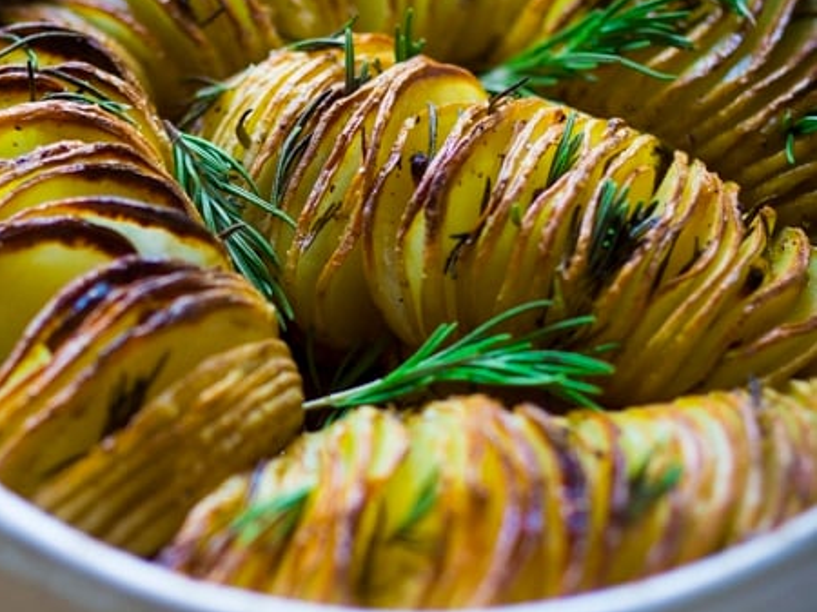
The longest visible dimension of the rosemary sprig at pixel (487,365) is 2 inches.
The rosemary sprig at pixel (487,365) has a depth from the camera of 20 inches.
